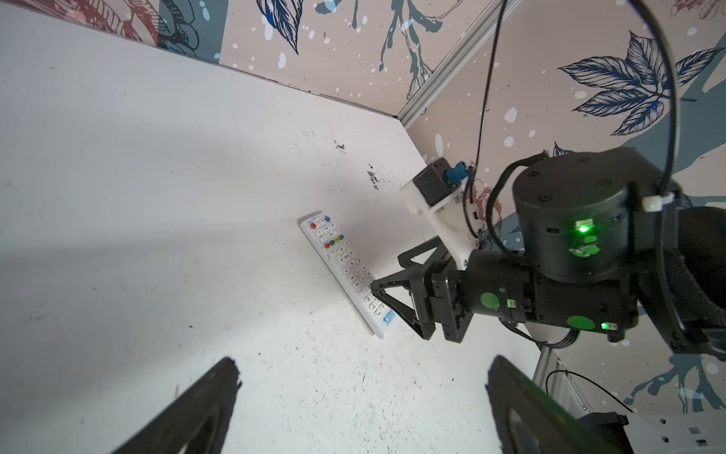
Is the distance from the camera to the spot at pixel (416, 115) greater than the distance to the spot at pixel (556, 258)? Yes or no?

Yes.

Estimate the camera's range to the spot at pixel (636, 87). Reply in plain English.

About 49.6 cm from the camera.

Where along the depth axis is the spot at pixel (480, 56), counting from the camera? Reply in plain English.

Roughly 68.9 cm.

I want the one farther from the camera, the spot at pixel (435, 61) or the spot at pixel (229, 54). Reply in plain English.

Looks like the spot at pixel (435, 61).

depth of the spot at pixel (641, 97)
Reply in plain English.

Looks like 49.3 cm.

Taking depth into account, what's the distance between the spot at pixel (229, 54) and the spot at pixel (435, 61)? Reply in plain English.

54.0 cm

